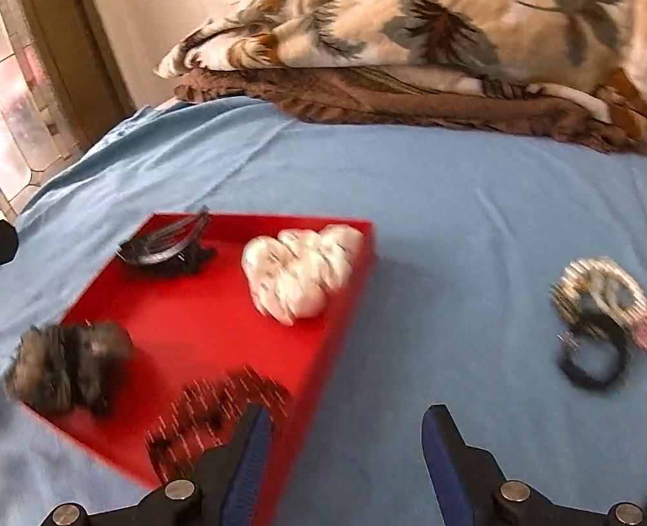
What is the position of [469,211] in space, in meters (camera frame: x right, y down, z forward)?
(0.133, -0.050, 0.349)

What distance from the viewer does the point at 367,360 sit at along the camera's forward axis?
25.2 centimetres

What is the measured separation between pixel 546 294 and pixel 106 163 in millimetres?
723

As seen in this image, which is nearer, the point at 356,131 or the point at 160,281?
the point at 160,281

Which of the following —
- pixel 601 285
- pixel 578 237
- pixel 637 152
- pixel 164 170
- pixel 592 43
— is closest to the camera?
pixel 601 285

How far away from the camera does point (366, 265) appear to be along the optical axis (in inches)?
11.78

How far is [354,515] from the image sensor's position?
6.84 inches

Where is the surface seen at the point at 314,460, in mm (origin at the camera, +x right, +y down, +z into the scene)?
(-6, 110, 204)

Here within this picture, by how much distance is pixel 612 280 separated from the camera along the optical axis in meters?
0.247

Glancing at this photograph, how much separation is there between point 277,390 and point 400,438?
7.5cm

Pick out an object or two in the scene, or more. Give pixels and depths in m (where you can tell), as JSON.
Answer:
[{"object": "thin black hair tie", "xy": [592, 358]}, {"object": "black-and-white patterned scrunchie", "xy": [599, 285], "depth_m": 0.244}]

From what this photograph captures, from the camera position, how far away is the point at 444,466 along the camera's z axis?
0.085m

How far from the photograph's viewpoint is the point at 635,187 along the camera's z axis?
33.5 centimetres

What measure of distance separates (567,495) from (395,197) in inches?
11.92

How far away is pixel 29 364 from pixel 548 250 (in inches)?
15.96

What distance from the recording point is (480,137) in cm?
46.4

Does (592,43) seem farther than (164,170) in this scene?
No

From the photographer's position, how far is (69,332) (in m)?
0.263
